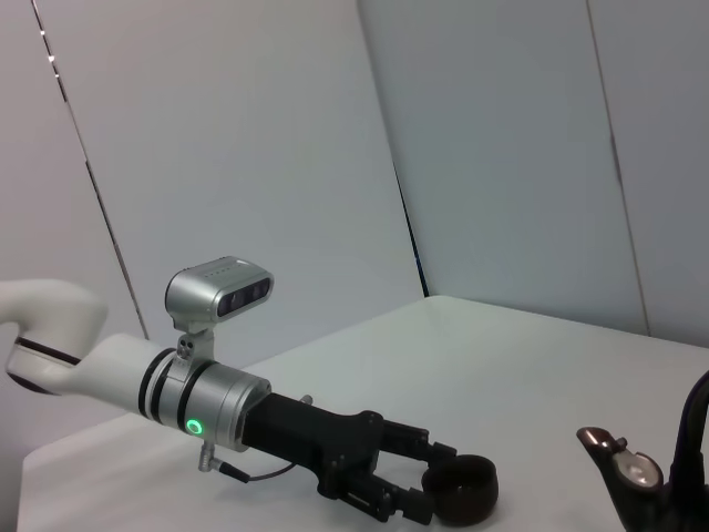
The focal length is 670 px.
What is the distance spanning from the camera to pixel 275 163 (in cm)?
91.3

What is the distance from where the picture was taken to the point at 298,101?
0.920 m

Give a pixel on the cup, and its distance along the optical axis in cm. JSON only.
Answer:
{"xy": [460, 490], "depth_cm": 45.3}

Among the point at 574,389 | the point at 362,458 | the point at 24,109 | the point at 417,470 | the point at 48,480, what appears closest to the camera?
the point at 362,458

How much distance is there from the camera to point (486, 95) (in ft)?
2.573

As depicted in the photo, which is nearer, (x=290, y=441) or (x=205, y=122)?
(x=290, y=441)

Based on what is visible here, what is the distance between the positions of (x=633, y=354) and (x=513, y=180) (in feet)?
0.822

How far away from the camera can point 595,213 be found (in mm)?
703

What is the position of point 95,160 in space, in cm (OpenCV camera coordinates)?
(-32.1, -12.9, 81.5)

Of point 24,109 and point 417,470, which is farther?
point 24,109

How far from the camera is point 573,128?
27.14 inches

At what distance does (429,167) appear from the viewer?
36.73 inches

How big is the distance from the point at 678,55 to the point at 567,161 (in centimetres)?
16.6

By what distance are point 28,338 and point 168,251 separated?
0.343 metres

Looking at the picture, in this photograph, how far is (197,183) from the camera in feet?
2.851

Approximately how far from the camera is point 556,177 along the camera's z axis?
733mm

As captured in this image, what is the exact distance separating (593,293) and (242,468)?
417mm

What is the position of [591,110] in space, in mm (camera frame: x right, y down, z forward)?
(225, -154, 663)
